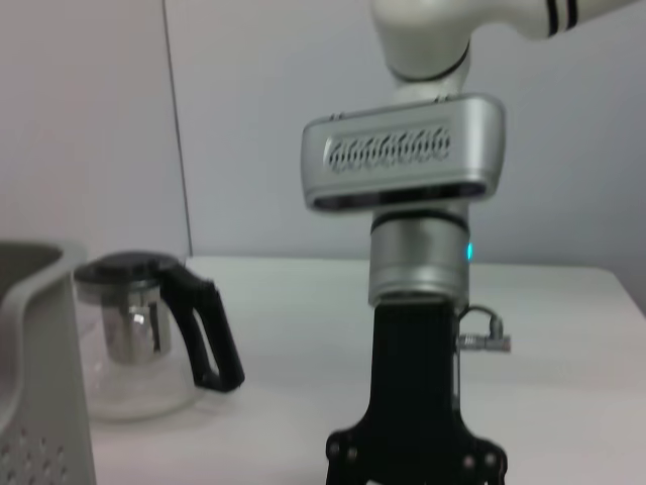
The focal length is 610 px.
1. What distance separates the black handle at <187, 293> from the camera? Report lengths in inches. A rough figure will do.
18 in or so.
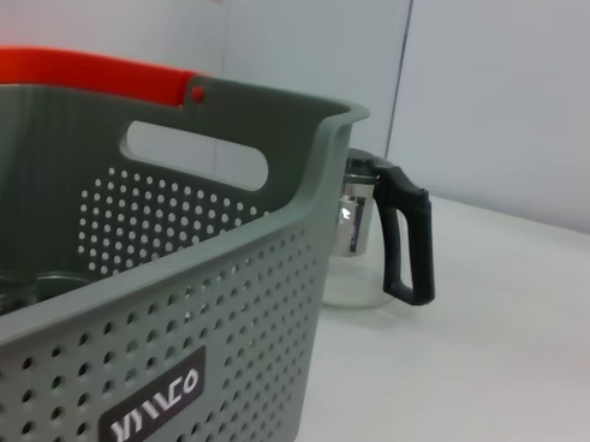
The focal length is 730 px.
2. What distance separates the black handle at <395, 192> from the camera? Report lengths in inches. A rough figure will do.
22 in or so.
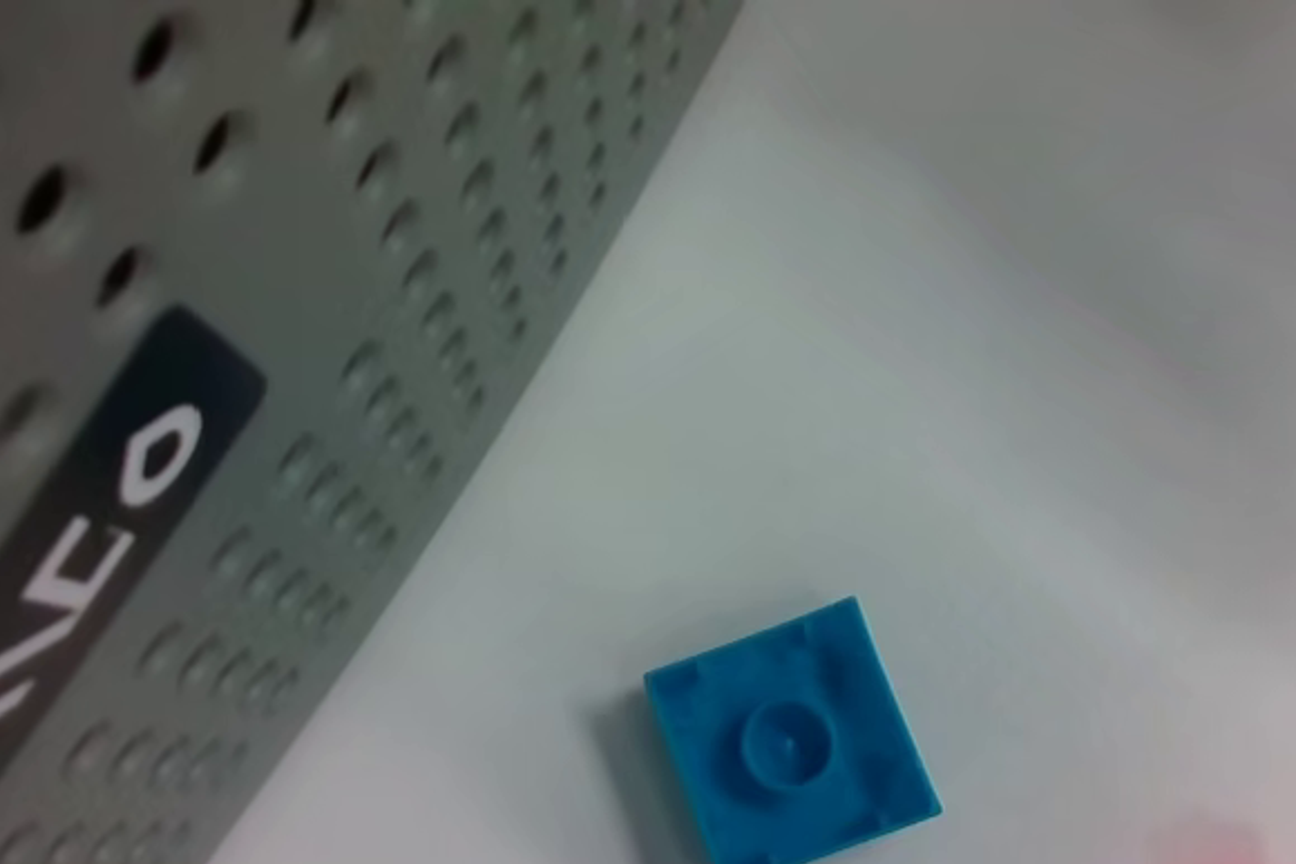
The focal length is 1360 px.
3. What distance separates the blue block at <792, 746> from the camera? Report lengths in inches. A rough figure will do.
7 in or so.
